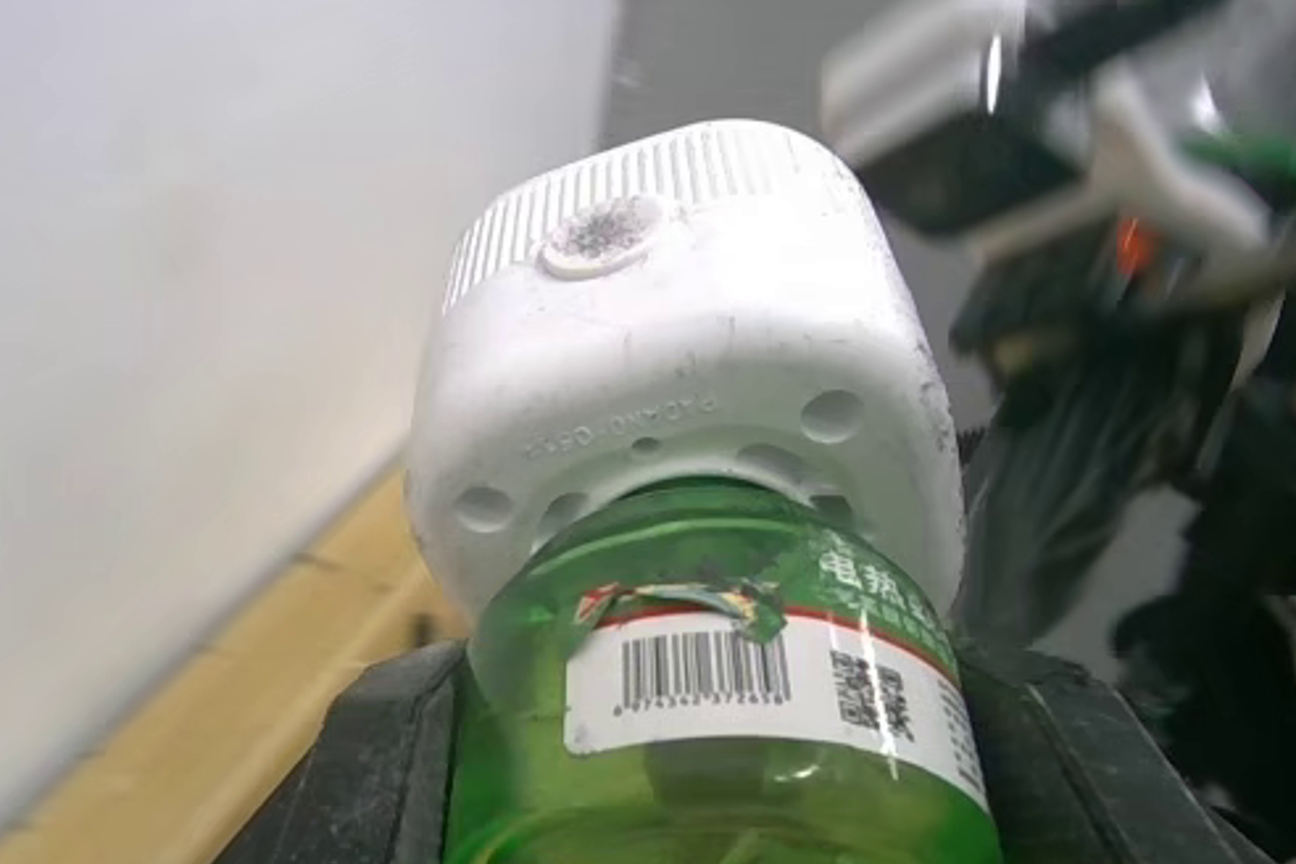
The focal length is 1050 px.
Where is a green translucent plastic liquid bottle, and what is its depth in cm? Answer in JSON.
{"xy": [720, 820], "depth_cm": 6.3}
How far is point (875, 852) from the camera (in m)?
0.07
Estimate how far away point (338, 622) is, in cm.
42.0
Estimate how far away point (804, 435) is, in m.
0.09
